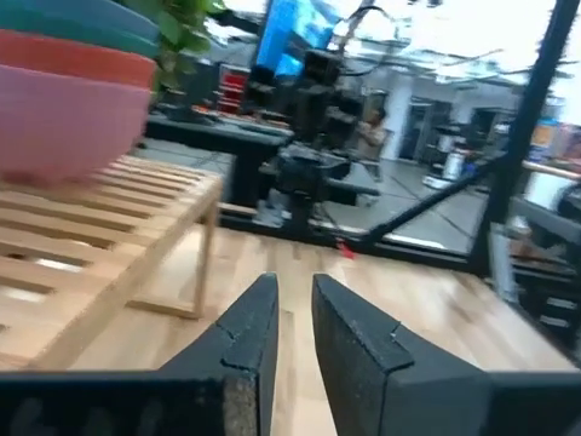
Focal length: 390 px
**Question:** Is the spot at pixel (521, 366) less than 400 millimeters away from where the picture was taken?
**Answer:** No.

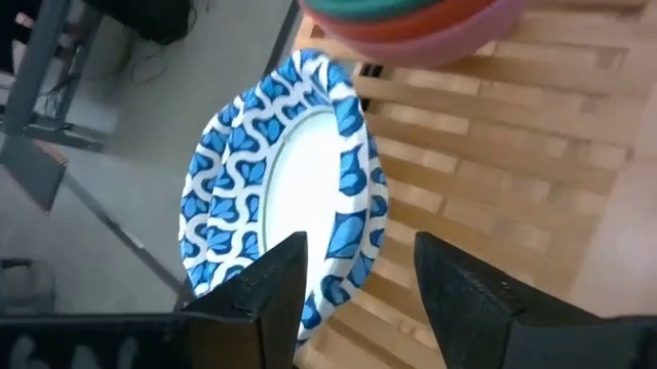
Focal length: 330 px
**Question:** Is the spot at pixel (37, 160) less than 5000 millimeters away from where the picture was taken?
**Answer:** Yes.

